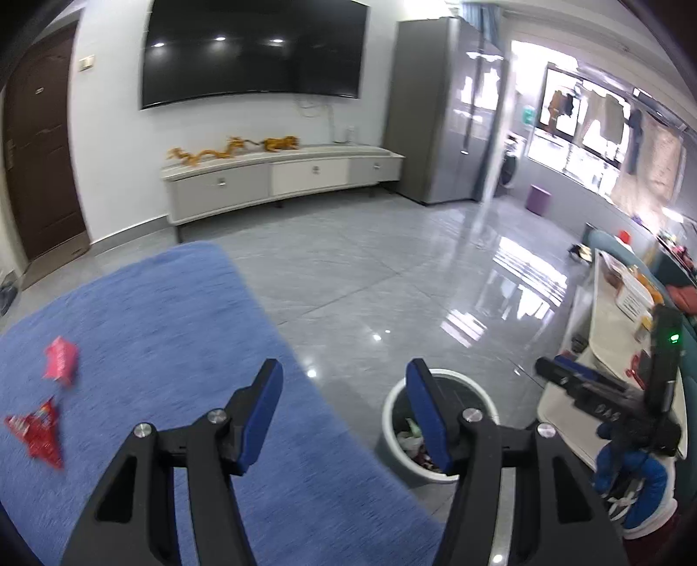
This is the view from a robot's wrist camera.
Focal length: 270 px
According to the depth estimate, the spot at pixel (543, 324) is 1.10 meters from the camera.
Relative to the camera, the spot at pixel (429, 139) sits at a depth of 1.80 meters.
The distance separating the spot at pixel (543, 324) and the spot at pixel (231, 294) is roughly 1.41 meters.
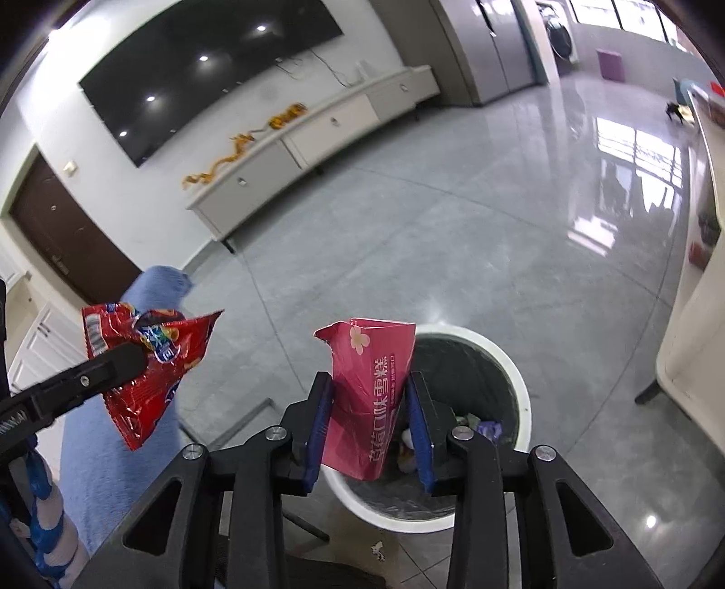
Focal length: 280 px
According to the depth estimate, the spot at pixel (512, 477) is 0.06 meters from the camera.
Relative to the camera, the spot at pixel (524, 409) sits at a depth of 0.24 meters.
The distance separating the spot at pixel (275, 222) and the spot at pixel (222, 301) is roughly 0.54 meters.
